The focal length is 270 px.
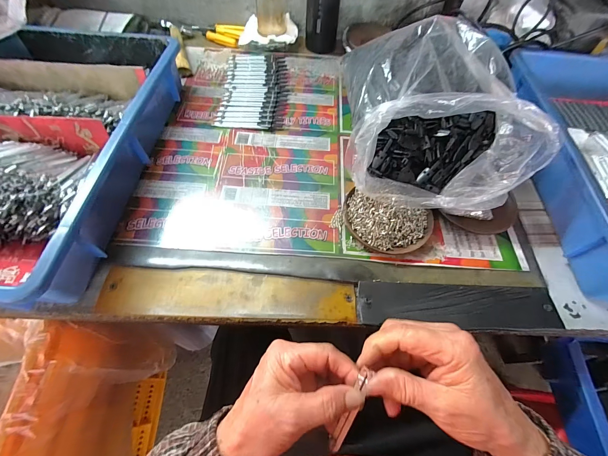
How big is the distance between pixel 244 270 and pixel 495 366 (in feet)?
3.286

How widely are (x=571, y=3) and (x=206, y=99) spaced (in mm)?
712

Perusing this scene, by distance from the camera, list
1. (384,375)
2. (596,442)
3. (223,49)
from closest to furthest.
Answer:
(384,375) < (596,442) < (223,49)

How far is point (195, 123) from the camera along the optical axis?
448mm

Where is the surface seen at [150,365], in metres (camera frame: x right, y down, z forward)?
(-0.311, 0.279, 0.542)

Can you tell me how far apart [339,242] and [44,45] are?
0.563 metres

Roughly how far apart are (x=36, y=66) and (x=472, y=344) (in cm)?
61.0

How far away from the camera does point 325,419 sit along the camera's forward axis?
0.639 ft

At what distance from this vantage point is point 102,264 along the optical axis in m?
0.317

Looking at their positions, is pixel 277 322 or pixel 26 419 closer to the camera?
pixel 277 322

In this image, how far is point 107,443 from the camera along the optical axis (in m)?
0.522

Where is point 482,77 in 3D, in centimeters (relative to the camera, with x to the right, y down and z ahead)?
(21.5, -18.1, 32.2)

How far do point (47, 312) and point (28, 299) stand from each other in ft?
0.280

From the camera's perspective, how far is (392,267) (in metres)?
0.333

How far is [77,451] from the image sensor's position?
0.445 meters

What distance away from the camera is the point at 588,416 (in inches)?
12.78

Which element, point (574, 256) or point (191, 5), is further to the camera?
point (191, 5)

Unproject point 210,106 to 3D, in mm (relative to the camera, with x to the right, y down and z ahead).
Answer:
(-163, -212, 467)

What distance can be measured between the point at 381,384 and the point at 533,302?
0.236 m

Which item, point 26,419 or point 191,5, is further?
point 191,5

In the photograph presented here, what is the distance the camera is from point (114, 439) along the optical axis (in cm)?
54.3

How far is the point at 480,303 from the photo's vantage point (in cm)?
30.4

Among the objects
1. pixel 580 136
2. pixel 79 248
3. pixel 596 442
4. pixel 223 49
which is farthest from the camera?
pixel 223 49
